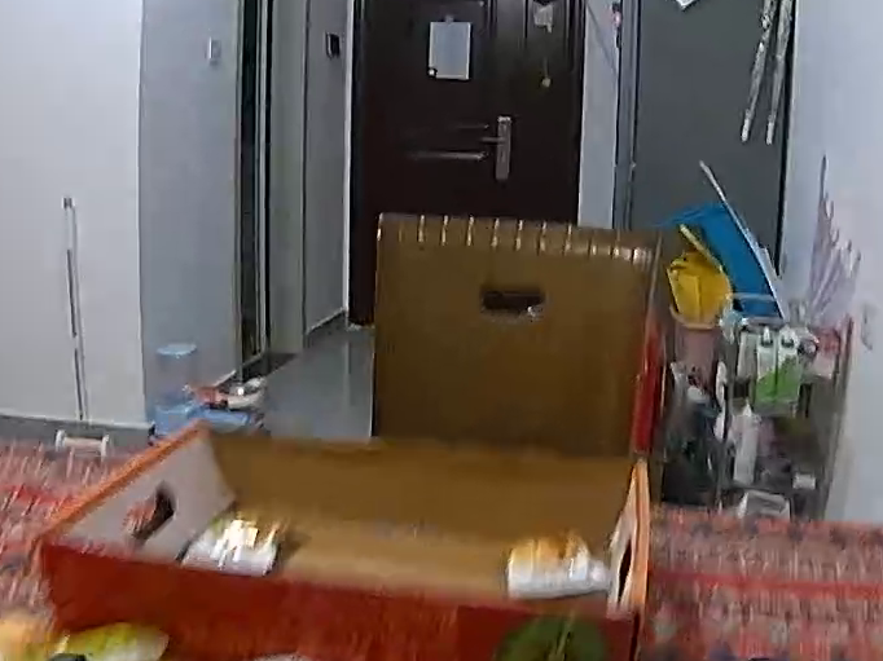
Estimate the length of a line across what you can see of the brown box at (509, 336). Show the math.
Actual size ≈ 38.5 cm
Edges: (375, 329), (656, 344)
Size in pixels = √((656 - 375)² + (344 - 329)²) = 281 px
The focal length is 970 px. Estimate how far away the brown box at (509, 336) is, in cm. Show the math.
Distance = focal length × actual size / size in pixels = 970 × 38.5 / 281 = 132.9 cm
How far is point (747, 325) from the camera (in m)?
2.007
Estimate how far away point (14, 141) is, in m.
2.827
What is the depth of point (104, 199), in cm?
283.8
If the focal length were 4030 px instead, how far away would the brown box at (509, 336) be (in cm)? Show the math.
Distance = focal length × actual size / size in pixels = 4030 × 38.5 / 281 = 552.2 cm
